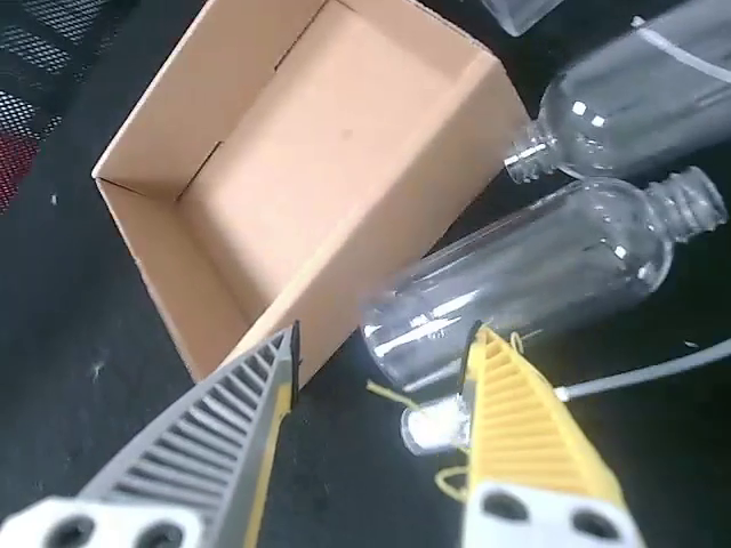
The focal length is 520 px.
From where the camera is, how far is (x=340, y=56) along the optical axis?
298mm

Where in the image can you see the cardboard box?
(383,210)

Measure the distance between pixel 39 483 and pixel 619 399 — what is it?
399 millimetres

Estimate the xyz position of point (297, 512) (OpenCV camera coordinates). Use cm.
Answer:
(-2.5, 11.3, 24.2)

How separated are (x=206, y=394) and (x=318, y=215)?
184 mm

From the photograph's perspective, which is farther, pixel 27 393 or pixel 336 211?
pixel 27 393

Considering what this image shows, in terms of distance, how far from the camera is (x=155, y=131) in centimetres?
30.9

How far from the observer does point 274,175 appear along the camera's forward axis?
0.307 meters

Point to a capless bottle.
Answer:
(537, 268)

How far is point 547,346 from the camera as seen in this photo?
0.635ft

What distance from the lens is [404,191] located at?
185 millimetres

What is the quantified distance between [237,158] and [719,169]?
254 millimetres

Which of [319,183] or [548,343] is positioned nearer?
[548,343]

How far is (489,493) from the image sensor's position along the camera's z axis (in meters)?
0.078

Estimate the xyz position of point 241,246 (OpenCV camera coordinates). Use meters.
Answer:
(-0.066, -0.013, 0.309)

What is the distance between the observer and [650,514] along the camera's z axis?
0.164 metres

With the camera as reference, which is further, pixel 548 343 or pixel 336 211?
pixel 336 211

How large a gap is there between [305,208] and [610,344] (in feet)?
0.547

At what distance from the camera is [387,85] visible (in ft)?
0.893
